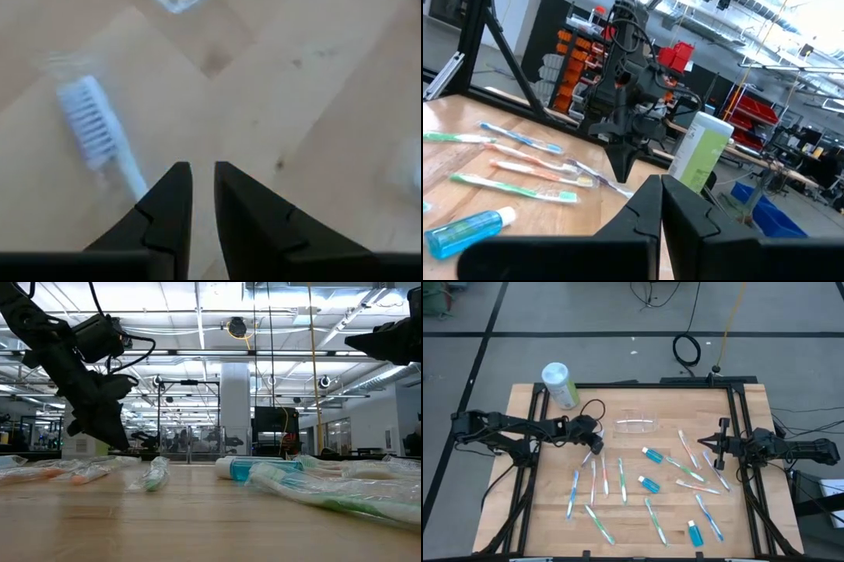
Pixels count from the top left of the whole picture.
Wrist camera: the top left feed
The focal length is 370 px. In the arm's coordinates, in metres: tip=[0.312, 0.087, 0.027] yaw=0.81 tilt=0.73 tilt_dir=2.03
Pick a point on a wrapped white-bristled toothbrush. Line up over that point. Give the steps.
Wrapped white-bristled toothbrush: at (95, 123)
Going straight down, the gripper lands at: (170, 186)
Gap right in the picture ≈ -0.029 m
Gap up in the picture ≈ 0.022 m
Picture right, in the arm's axes = (cos(yaw), sin(yaw)) = (cos(0.81), sin(0.81)) = (0.689, 0.724)
Picture up, in the arm's axes = (-sin(yaw), cos(yaw)) = (-0.724, 0.689)
Move = gap right × picture right + gap up × picture up = -0.029 × (0.689, 0.724) + 0.022 × (-0.724, 0.689) = (-0.036, -0.006) m
New position = tip + move = (0.312, 0.087) + (-0.036, -0.006) = (0.276, 0.081) m
Distance to move = √((-0.036)² + (-0.006)²) = 0.036 m
Lined up to begin with (within 0.02 m)? 0.036 ≥ 0.02, so no
